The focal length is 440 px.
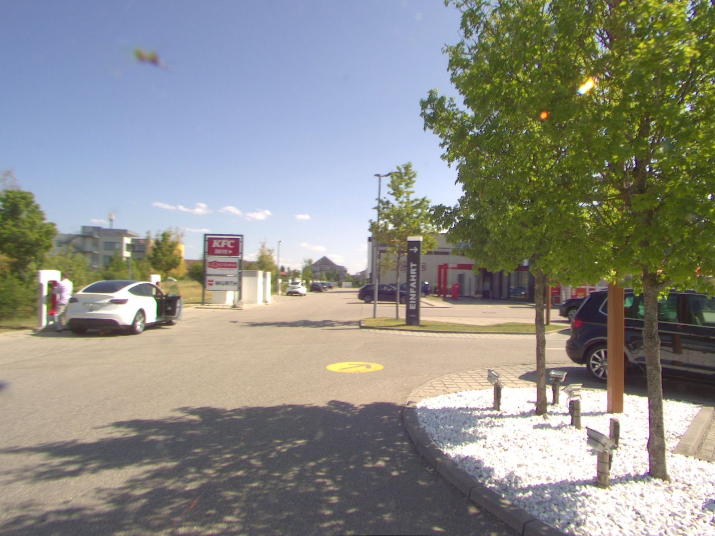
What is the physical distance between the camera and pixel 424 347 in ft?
35.3

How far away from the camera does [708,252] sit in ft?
8.15

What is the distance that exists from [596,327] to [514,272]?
3.20 metres

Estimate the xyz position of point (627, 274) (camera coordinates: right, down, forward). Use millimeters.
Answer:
(1872, 45, 2928)

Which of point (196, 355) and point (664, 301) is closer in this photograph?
point (664, 301)

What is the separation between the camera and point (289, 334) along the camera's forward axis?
13411 millimetres

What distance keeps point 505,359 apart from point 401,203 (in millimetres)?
9727

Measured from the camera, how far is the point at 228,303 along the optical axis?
29584 millimetres

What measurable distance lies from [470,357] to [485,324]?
8.81 metres

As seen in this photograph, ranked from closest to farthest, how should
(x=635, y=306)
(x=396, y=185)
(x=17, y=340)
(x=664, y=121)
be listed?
(x=664, y=121), (x=635, y=306), (x=17, y=340), (x=396, y=185)

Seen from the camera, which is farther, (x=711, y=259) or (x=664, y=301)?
(x=664, y=301)

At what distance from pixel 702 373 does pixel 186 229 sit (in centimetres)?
7580

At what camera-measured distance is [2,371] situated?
811 centimetres

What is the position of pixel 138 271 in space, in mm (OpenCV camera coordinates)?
(-38409, 689, 79981)

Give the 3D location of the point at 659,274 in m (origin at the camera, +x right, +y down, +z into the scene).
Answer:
(2.14, 0.05, 2.98)

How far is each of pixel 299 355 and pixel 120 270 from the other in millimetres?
74074

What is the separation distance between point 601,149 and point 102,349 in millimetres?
11354

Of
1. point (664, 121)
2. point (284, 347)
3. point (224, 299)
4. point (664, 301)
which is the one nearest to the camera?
point (664, 121)

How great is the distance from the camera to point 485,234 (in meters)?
4.73

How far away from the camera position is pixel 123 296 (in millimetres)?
13590

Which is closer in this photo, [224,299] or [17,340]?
[17,340]

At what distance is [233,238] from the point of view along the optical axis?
1105 inches

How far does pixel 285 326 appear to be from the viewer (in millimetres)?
16042
